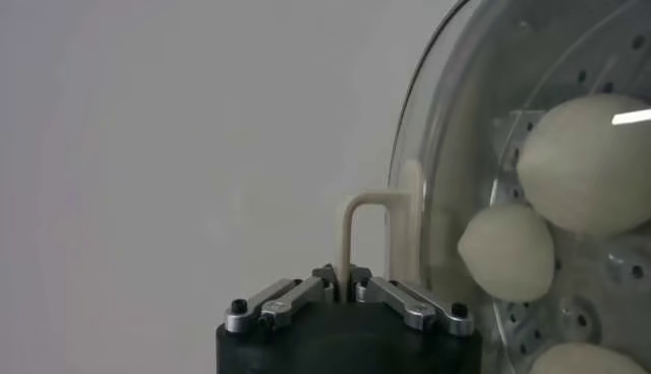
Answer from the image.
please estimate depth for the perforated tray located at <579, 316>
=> around 8.1 in
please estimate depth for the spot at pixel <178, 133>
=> around 19.4 in
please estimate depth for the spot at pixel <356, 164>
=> around 19.6 in
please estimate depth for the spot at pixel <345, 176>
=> around 19.6 in
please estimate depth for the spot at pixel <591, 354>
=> around 6.9 in
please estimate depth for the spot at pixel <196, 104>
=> around 19.1 in
